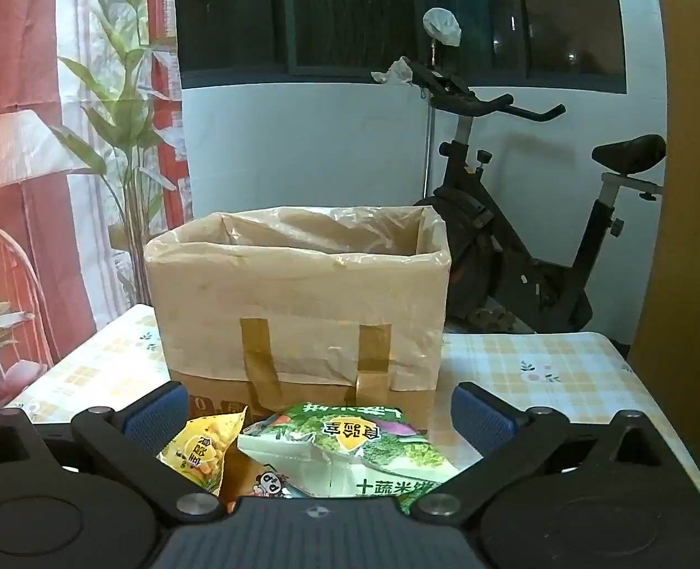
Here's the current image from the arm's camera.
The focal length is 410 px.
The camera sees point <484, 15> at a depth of 1.515 meters.
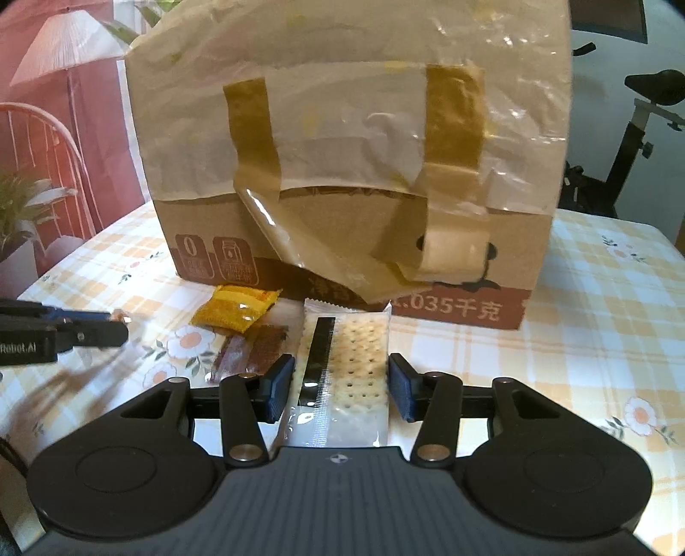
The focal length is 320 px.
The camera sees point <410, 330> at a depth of 0.203 meters.
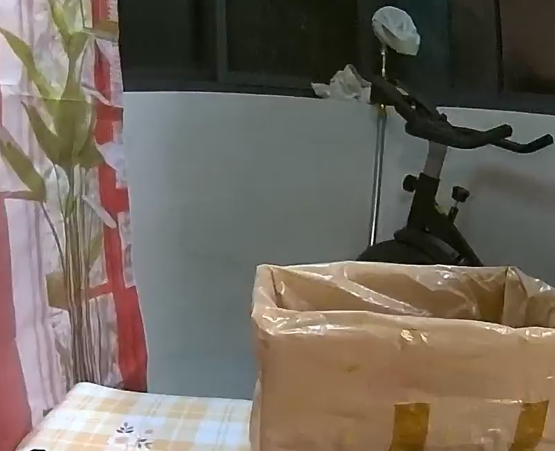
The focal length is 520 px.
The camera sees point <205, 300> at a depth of 1.452 meters.
